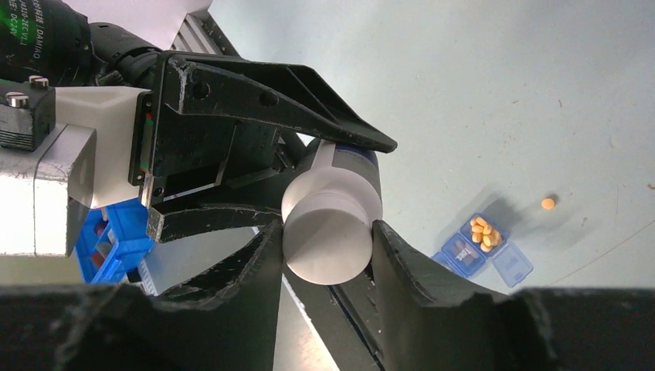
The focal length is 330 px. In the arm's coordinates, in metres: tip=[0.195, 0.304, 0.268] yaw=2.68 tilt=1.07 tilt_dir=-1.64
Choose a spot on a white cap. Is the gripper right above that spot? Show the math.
White cap: at (326, 237)
Where the gripper would land: (329, 225)
Gap right in the picture: about 0.008 m
Gap up in the picture: about -0.004 m
Picture right, in the arm's axes = (cos(yaw), sin(yaw)) = (cos(2.68), sin(2.68)) = (-0.895, 0.445)
Picture up, in the arm's axes = (-sin(yaw), cos(yaw)) = (-0.445, -0.895)
Move = gap right * picture right + gap up * picture up = 0.008 * (-0.895, 0.445) + (-0.004) * (-0.445, -0.895) = (-0.005, 0.007) m
New position = tip + move = (0.195, 0.304) + (-0.005, 0.007) = (0.190, 0.311) m
Length of the move = sqrt((-0.005)^2 + 0.007^2) = 0.009 m
Lined up (within 0.02 m)? 0.009 < 0.02, so yes
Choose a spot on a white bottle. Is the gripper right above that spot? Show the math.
White bottle: at (333, 197)
Where the gripper would land: (329, 225)
Gap right in the picture: about 0.009 m
Gap up in the picture: about 0.013 m
Picture right, in the arm's axes = (cos(yaw), sin(yaw)) = (cos(2.68), sin(2.68)) = (-0.895, 0.445)
Picture up, in the arm's axes = (-sin(yaw), cos(yaw)) = (-0.445, -0.895)
Move = gap right * picture right + gap up * picture up = 0.009 * (-0.895, 0.445) + 0.013 * (-0.445, -0.895) = (-0.014, -0.008) m
New position = tip + move = (0.195, 0.304) + (-0.014, -0.008) = (0.181, 0.296) m
Length of the move = sqrt((-0.014)^2 + (-0.008)^2) = 0.016 m
Lined up (within 0.02 m)? 0.016 < 0.02, so yes
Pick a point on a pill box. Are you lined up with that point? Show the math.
Pill box: at (465, 229)
Where the gripper would land: (329, 225)
Gap right in the picture: about 0.004 m
Gap up in the picture: about -0.014 m
Picture right, in the arm's axes = (cos(yaw), sin(yaw)) = (cos(2.68), sin(2.68)) = (-0.895, 0.445)
Picture up, in the arm's axes = (-sin(yaw), cos(yaw)) = (-0.445, -0.895)
Move = gap right * picture right + gap up * picture up = 0.004 * (-0.895, 0.445) + (-0.014) * (-0.445, -0.895) = (0.003, 0.014) m
New position = tip + move = (0.195, 0.304) + (0.003, 0.014) = (0.198, 0.318) m
Length of the move = sqrt(0.003^2 + 0.014^2) = 0.014 m
Lined up (within 0.02 m)? 0.014 < 0.02, so yes
